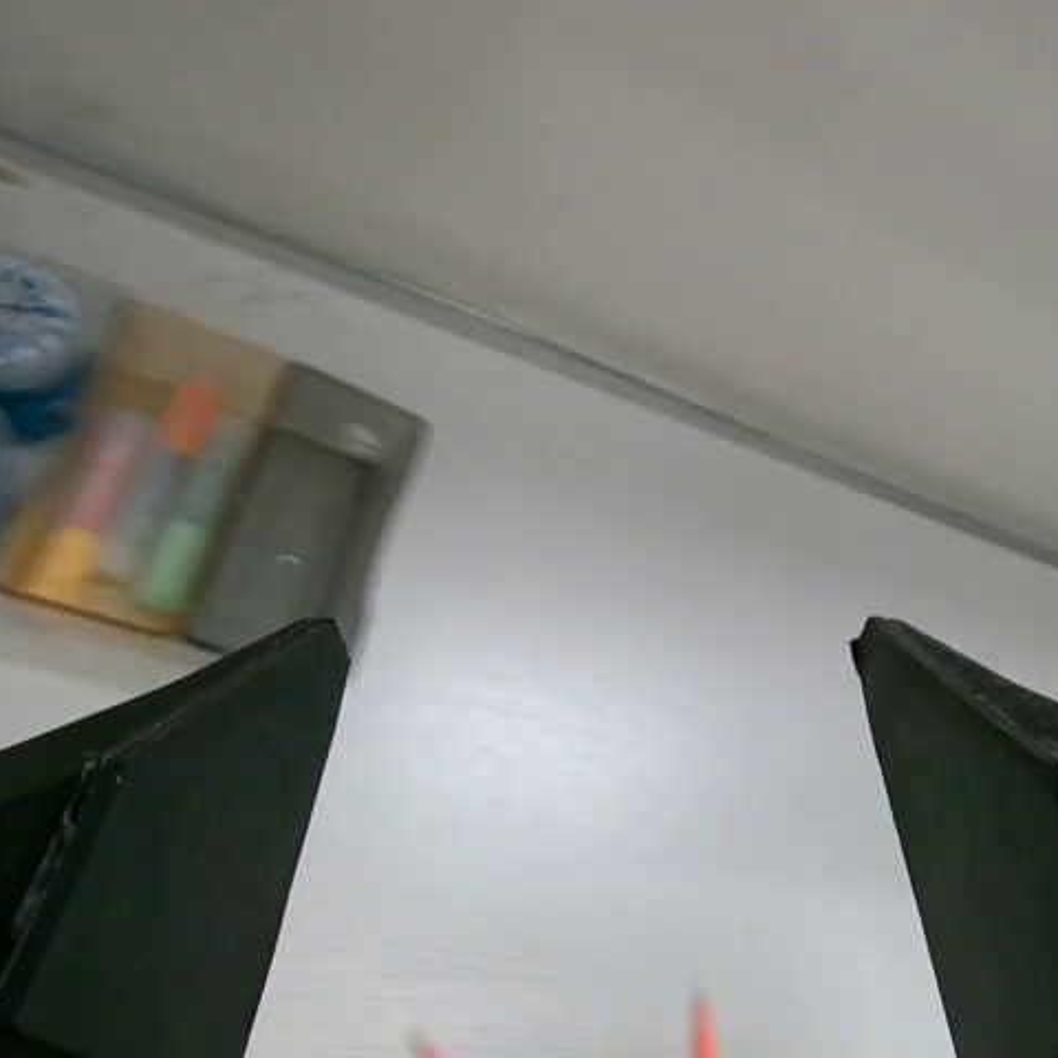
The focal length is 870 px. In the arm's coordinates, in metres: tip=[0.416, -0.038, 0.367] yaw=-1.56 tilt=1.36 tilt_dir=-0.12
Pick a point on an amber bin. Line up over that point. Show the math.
Amber bin: at (58, 578)
Where the gripper would land: (249, 832)
Offset right in the picture ≈ -0.108 m
Offset up in the picture ≈ 0.109 m
Picture right, in the arm's axes = (cos(yaw), sin(yaw)) = (cos(-1.56), sin(-1.56)) = (0.011, -1.000)
Picture up, in the arm's axes = (-sin(yaw), cos(yaw)) = (1.000, 0.011)
Move = offset right × picture right + offset up × picture up = -0.108 × (0.011, -1.000) + 0.109 × (1.000, 0.011) = (0.108, 0.109) m
New position = tip + move = (0.416, -0.038) + (0.108, 0.109) = (0.524, 0.071) m
Length of the move = √(0.108² + 0.109²) = 0.153 m
Lined up before moving (within 0.02 m)? 0.153 ≥ 0.02, so no
